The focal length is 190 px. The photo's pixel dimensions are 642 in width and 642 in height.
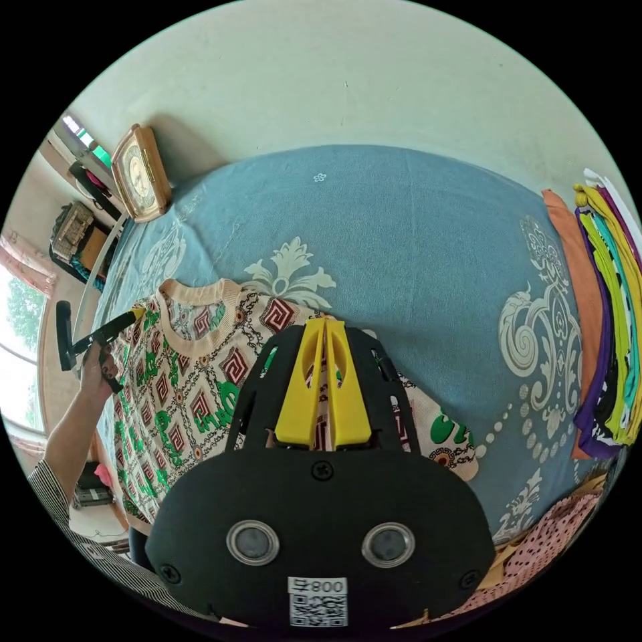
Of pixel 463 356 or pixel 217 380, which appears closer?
pixel 463 356

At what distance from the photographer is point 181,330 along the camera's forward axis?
0.794ft

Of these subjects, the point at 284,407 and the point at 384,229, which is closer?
the point at 284,407

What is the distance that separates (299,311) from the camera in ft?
0.653

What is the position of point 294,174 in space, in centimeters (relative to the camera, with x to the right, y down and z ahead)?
(-5.0, -26.5, 26.4)

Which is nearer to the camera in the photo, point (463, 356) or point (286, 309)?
point (463, 356)

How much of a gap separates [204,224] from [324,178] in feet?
0.816

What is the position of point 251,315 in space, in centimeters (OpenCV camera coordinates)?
(-8.4, -1.3, 21.0)

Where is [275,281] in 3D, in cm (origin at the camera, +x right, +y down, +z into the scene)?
(-5.7, -5.4, 21.8)

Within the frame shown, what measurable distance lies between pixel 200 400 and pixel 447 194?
1.445ft

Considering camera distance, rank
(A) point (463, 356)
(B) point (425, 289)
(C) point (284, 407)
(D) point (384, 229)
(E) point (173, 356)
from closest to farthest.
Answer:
(C) point (284, 407) < (A) point (463, 356) < (B) point (425, 289) < (D) point (384, 229) < (E) point (173, 356)

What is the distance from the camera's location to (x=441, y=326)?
0.162m

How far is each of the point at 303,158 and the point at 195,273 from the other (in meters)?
0.295

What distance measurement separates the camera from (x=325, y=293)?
19.9 cm

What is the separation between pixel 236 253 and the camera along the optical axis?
0.816 ft

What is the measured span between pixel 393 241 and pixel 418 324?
0.098m

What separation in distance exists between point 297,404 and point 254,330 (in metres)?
0.156

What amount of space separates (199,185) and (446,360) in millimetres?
672

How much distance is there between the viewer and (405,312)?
17.4 centimetres

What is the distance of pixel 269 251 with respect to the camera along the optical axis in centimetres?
23.3

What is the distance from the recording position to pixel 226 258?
25.2 centimetres

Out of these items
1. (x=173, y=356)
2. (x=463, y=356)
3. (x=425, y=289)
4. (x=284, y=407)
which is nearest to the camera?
(x=284, y=407)

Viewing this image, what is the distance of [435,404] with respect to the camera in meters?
0.145
